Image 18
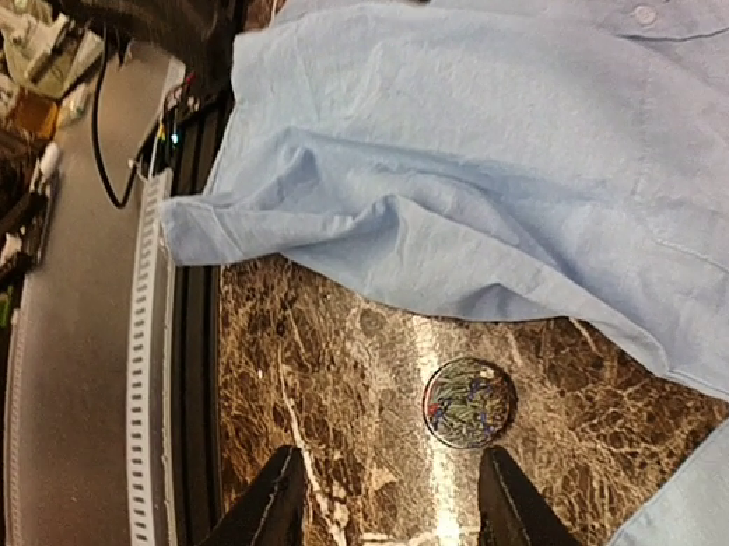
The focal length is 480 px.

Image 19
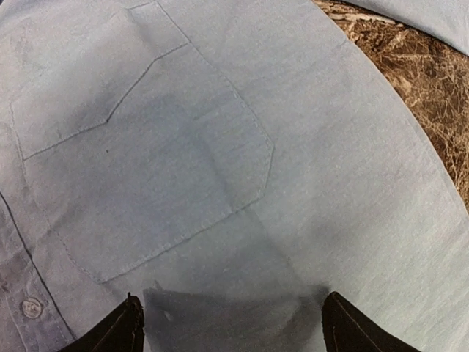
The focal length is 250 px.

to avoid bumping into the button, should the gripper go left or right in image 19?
right
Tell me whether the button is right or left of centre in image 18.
right
